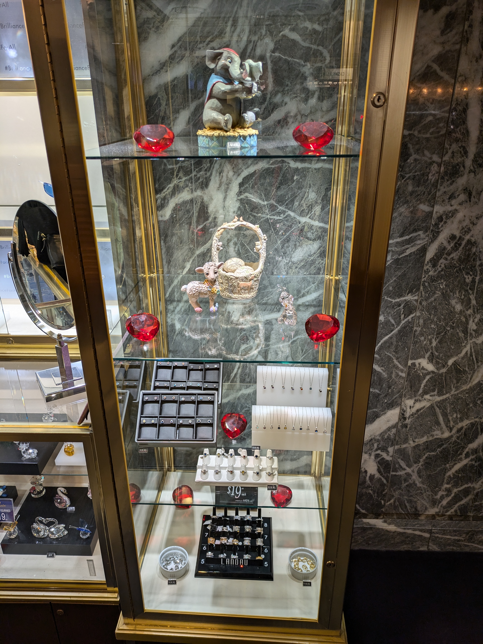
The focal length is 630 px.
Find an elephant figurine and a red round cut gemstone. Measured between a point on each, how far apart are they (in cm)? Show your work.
Elephant figurine: pixel (229, 90), depth ≈ 98.8 cm
Red round cut gemstone: pixel (154, 138), depth ≈ 99.3 cm
Gap in the image plane ≈ 14.1 cm
Depth gap = 99.3 - 98.8 = 0.5 cm
Straight-line distance = √(gap in the image plane² + depth gap²) = √(14.1² + 0.5²) = 14.1 cm
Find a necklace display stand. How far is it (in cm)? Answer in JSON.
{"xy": [292, 427], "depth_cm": 111.9}
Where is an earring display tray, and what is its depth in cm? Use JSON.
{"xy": [177, 418], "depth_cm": 111.8}
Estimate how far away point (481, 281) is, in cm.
123.1
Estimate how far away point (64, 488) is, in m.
1.28
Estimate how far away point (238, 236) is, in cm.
115.9
